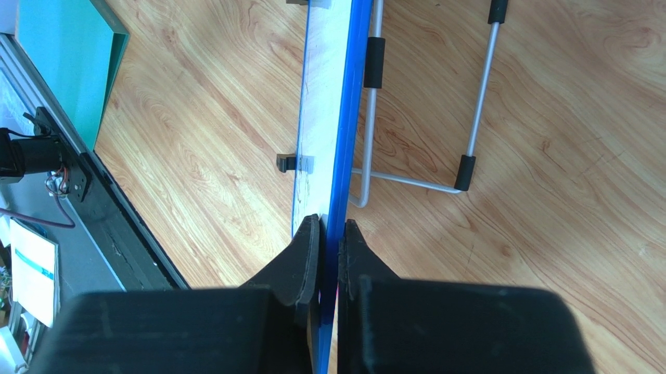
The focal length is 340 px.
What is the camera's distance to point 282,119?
13.68 inches

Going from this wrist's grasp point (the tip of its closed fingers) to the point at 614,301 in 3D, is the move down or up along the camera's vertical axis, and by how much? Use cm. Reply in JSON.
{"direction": "down", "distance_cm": 6.2}

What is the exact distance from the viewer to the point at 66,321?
33mm

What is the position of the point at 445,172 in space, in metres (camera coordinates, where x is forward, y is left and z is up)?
(0.270, -0.094, 0.011)

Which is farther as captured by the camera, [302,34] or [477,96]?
[302,34]

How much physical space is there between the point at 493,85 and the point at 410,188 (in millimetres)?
101

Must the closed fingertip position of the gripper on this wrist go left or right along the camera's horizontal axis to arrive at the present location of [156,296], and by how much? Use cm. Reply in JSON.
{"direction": "left", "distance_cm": 1.7}

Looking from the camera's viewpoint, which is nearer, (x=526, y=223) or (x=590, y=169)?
(x=590, y=169)

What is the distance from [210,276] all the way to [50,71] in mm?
491

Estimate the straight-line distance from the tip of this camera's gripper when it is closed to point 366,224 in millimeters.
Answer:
174

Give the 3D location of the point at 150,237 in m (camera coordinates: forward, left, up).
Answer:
(0.530, 0.283, -0.082)

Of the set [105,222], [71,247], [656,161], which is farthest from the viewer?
[71,247]

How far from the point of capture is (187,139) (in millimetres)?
435

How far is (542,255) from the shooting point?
245 millimetres

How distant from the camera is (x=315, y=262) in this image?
9.4 centimetres

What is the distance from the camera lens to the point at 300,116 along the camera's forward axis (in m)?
0.331

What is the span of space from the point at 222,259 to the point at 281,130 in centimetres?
20.3

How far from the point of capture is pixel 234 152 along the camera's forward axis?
0.393 metres

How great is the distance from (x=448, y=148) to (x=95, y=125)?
0.565m

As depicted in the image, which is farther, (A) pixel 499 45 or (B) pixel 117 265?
(B) pixel 117 265

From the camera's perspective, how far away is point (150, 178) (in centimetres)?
49.7

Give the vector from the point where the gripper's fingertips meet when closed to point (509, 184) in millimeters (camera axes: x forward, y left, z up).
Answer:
(98, -134, 18)

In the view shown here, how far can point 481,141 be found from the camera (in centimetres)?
25.2

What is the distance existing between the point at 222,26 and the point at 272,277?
362 mm

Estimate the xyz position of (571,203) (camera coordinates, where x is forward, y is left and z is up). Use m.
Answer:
(0.230, -0.168, -0.012)

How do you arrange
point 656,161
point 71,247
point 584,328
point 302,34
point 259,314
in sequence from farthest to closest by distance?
point 71,247
point 302,34
point 584,328
point 656,161
point 259,314

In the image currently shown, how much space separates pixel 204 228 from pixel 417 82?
0.330 m
